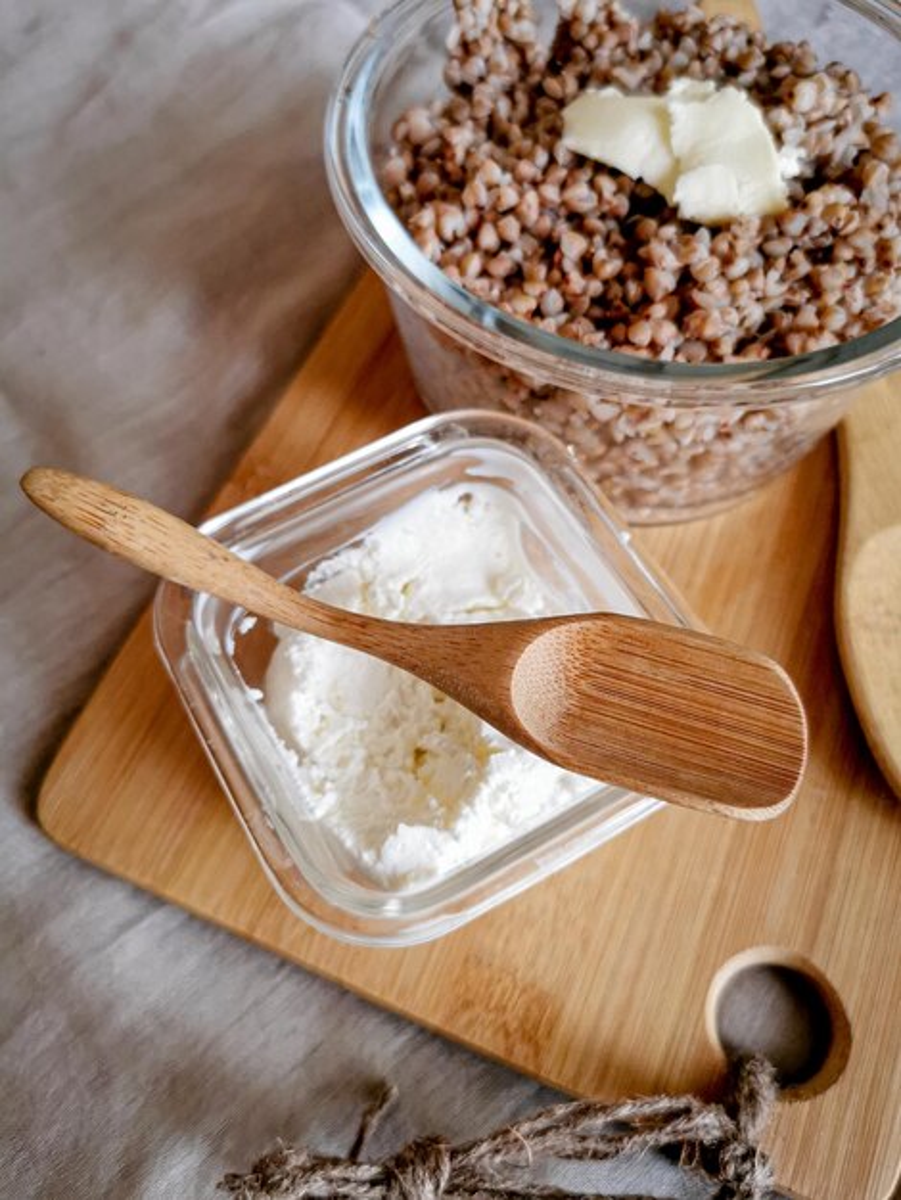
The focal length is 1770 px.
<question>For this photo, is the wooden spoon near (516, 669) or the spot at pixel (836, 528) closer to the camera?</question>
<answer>the wooden spoon near (516, 669)</answer>
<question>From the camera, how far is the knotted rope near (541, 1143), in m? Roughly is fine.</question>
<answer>0.40 meters</answer>
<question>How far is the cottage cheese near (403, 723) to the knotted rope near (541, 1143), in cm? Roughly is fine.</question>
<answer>10 centimeters</answer>
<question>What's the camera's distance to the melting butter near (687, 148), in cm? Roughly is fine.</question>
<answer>41 centimeters</answer>
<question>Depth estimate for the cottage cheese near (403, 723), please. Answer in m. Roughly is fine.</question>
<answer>0.41 meters</answer>
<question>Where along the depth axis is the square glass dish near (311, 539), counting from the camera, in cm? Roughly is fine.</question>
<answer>45 centimeters</answer>
